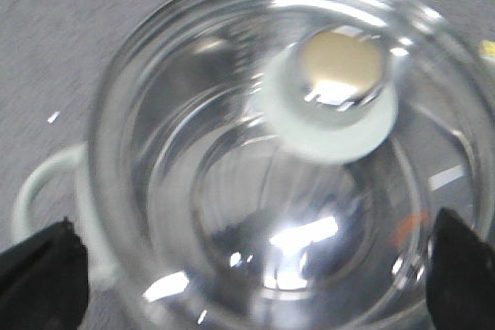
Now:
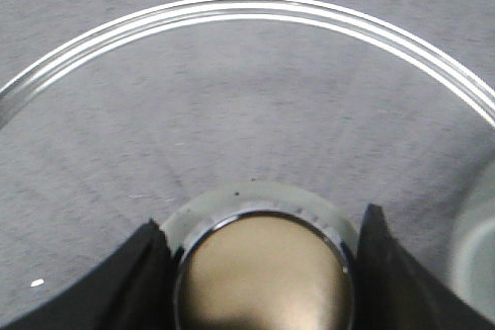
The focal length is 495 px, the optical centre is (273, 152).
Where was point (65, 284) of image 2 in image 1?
out of view
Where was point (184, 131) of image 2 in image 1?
out of view
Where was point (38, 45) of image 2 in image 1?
out of view
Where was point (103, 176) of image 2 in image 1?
out of view
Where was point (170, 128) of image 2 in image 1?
out of view
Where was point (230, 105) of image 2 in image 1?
out of view
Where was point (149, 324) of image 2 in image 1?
on the gripper
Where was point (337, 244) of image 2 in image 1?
moved
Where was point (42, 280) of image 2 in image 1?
out of view
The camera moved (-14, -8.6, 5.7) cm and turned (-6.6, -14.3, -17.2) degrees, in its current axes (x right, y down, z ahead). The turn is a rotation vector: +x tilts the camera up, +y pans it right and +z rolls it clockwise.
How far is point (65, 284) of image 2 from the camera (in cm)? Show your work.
Match in image 1: out of view, so can't triangulate
Estimated depth ≈ 33.2 cm
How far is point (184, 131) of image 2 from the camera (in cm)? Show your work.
Match in image 1: out of view, so can't triangulate
Estimated depth ≈ 37.2 cm
